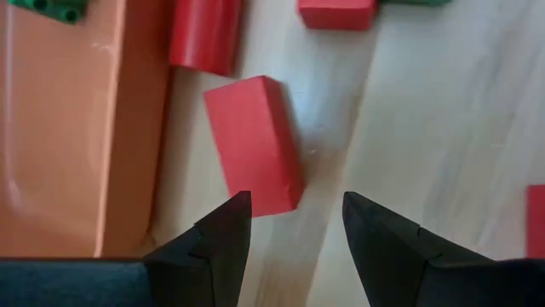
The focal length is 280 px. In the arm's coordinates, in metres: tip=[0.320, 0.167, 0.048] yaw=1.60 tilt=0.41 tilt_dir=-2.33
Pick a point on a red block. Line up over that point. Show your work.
Red block: pixel (244, 103)
Spot straight below the gripper: (316, 186)
Offset right in the picture ≈ -0.026 m
Offset up in the picture ≈ 0.042 m
Picture right, in the arm's axes = (cos(yaw), sin(yaw)) = (cos(1.60), sin(1.60)) = (-0.029, 1.000)
Picture up, in the arm's axes = (-sin(yaw), cos(yaw)) = (-1.000, -0.029)
Move = offset right · picture right + offset up · picture up = -0.026 · (-0.029, 1.000) + 0.042 · (-1.000, -0.029) = (-0.041, -0.027) m
Goal = tip + move = (0.320, 0.167) + (-0.041, -0.027) = (0.279, 0.140) m
Length of the move = √((-0.041)² + (-0.027)²) = 0.049 m
Lined up before moving (within 0.02 m)? 0.049 ≥ 0.02, so no
